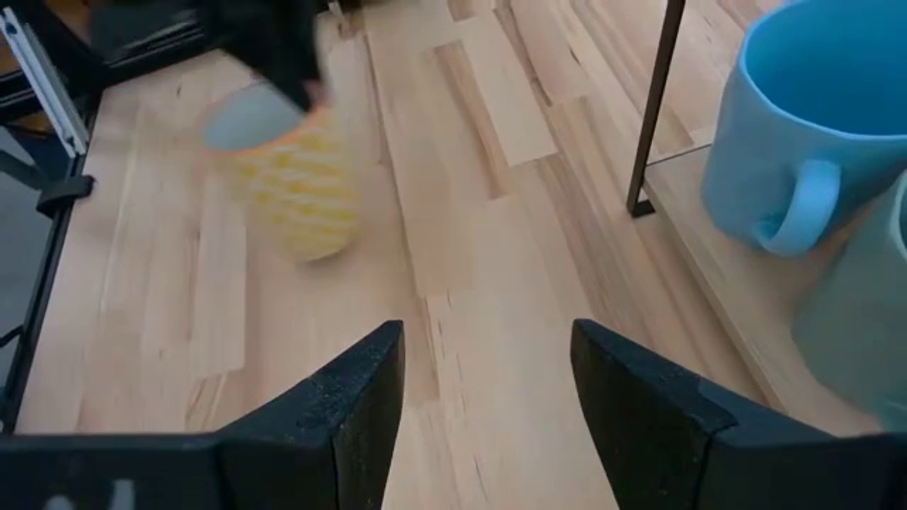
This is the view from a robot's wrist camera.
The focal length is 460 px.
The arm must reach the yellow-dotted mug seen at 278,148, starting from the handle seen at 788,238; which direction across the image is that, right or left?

left

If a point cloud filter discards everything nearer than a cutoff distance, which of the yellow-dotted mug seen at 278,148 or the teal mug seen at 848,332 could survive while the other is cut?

the yellow-dotted mug

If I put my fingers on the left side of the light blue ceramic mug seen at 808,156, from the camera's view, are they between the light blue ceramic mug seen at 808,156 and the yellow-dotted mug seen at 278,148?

yes

